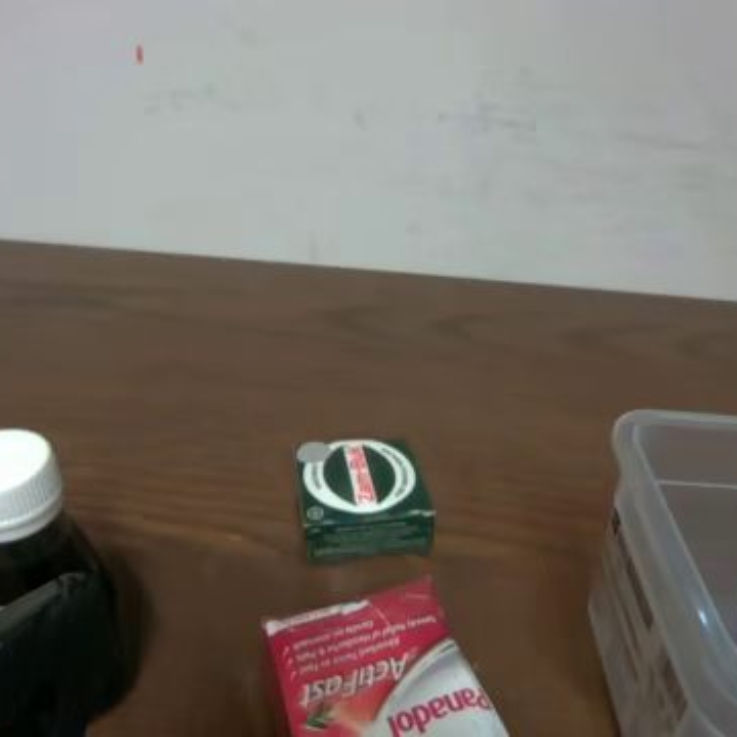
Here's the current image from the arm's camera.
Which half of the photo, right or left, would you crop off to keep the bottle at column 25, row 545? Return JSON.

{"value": "right"}

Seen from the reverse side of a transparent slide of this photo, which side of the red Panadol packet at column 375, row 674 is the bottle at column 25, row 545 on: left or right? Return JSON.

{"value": "right"}

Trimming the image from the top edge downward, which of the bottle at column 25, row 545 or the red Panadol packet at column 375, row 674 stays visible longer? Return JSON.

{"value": "the red Panadol packet"}

